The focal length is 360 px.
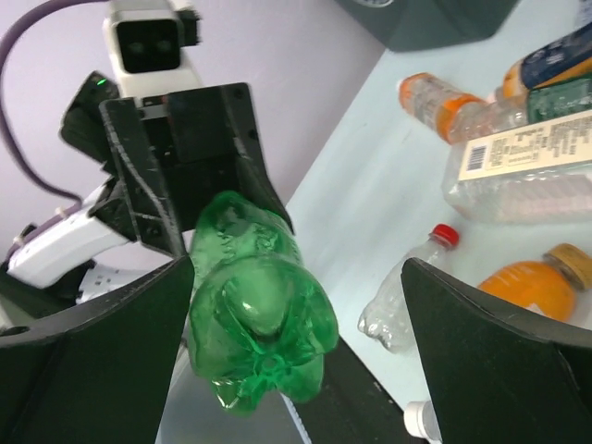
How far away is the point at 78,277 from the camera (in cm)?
50.4

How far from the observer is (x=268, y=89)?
0.768m

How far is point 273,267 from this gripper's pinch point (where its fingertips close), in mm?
18

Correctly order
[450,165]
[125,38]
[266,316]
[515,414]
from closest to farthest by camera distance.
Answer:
[515,414] → [266,316] → [125,38] → [450,165]

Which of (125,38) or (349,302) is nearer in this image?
(125,38)

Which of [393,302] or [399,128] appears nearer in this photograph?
[393,302]

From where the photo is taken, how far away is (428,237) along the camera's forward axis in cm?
46.8

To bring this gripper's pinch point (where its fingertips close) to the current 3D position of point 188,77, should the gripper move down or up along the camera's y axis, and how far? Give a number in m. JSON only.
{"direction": "up", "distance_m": 0.126}

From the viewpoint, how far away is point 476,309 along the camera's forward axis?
0.089 m

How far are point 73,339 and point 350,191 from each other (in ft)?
1.985

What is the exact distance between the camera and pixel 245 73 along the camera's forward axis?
74.1 cm

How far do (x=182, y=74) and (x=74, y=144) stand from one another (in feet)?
0.451

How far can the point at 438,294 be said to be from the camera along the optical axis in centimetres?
11.0

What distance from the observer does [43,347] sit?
0.214ft

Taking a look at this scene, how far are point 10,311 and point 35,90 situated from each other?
1.249ft

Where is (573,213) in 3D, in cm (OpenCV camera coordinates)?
(24.7, -1.0, 32.3)

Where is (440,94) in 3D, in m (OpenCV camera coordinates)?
(0.190, -0.175, 0.486)

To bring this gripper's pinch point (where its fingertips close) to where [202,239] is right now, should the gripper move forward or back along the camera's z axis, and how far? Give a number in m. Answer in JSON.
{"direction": "forward", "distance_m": 0.059}

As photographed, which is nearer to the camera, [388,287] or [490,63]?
[388,287]

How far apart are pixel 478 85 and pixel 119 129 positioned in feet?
1.633

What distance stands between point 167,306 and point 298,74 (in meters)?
0.750

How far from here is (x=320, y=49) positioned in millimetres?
784

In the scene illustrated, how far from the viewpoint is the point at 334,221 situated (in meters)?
0.651

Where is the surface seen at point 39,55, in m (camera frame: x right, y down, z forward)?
(-0.436, -0.283, 0.598)

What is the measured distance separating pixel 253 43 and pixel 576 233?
0.650 meters

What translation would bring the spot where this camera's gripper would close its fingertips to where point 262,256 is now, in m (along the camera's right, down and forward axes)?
(-0.017, -0.001, 0.024)

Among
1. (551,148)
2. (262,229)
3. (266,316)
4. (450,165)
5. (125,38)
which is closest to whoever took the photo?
(266,316)
